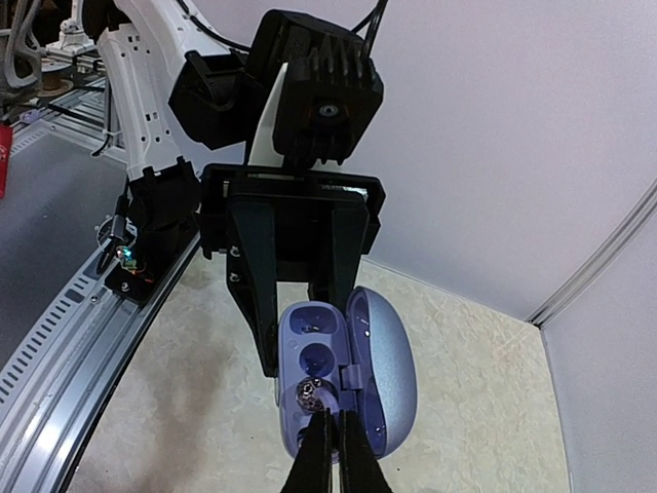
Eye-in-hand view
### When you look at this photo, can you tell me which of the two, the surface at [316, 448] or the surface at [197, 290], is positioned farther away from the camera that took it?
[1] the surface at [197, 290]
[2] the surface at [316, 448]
[1]

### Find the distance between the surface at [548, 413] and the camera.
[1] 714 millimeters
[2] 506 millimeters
[2]

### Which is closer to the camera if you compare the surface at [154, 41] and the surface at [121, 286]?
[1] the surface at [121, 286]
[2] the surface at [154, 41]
[2]

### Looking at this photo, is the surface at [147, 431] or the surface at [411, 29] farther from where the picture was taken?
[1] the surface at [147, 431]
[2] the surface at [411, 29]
[2]

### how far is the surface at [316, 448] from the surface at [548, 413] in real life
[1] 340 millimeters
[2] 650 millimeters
[2]

